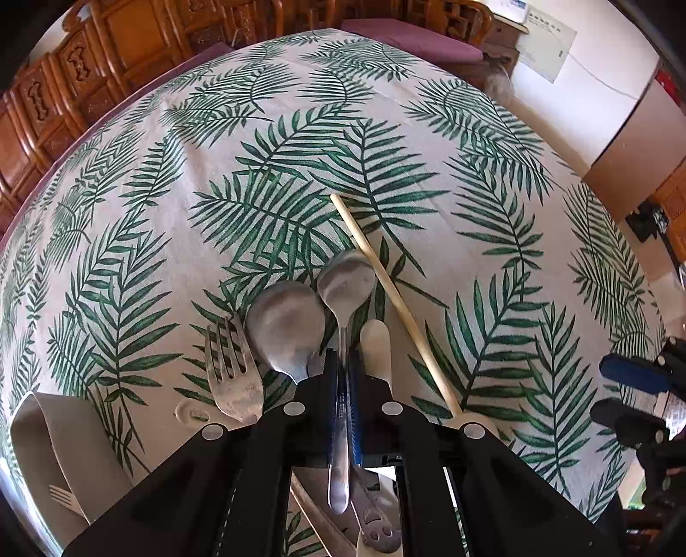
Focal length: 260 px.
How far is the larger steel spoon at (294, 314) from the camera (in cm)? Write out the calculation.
True size ≈ 4.4 cm
Endpoints: (266, 363), (310, 288)
Apparent size = √((310 − 266)² + (363 − 288)²) = 87 px
Depth = focal length × true size / apparent size = 260 × 4.4 / 87 = 13.1 cm
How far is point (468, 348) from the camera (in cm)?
13.2
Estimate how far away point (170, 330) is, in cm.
13.3
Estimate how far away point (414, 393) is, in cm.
12.4
